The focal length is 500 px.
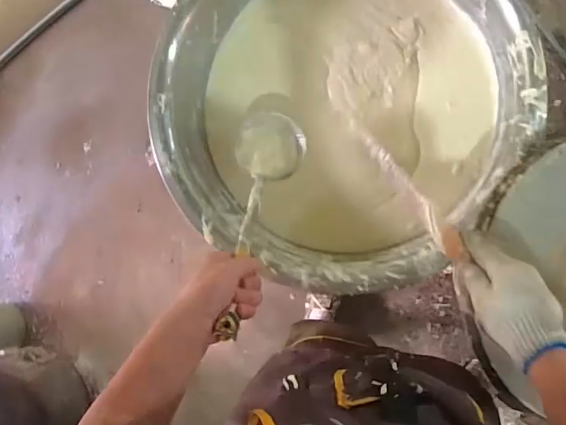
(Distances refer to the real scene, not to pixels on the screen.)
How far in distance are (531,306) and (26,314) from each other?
5.520ft

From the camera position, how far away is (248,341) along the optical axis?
1381 mm

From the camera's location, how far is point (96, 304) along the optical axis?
156.7 cm

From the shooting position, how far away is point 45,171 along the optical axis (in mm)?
1608

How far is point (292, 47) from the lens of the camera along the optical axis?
772mm

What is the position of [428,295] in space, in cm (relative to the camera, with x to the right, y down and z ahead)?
(39.6, 23.6, 134.0)

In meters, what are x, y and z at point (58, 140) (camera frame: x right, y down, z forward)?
(-0.798, -0.220, 1.607)

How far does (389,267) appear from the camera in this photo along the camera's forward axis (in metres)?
0.650

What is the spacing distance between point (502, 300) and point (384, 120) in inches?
14.87

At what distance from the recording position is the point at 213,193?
2.434ft

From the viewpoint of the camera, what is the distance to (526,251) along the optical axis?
1.713ft

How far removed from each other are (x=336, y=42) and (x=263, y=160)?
23.7cm

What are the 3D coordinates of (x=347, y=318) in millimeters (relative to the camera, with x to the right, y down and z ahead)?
(158, 273, 1263)

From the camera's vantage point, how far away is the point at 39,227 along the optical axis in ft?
5.234

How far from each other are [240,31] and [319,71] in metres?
0.158

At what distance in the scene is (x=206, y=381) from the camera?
4.851ft

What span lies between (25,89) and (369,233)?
1530mm
